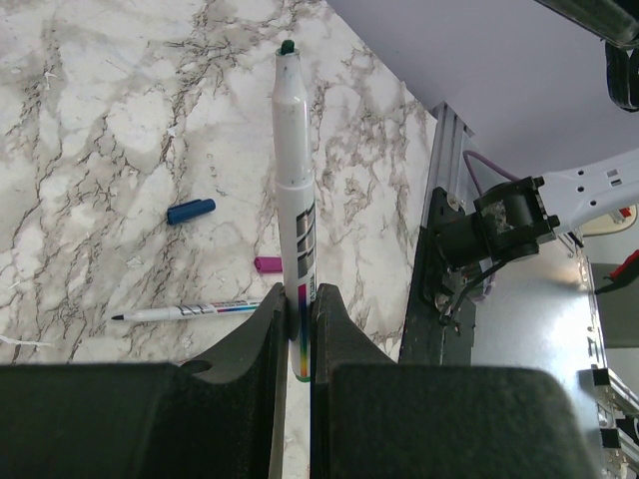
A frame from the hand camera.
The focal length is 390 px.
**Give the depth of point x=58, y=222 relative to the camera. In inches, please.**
10.1 inches

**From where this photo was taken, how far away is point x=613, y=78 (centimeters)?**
18.6 centimeters

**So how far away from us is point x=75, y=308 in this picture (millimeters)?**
246 millimeters

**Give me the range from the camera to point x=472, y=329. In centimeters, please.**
52.3 centimeters

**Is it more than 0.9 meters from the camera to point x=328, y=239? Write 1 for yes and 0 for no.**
0

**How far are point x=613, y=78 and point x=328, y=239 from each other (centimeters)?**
27.1 centimeters

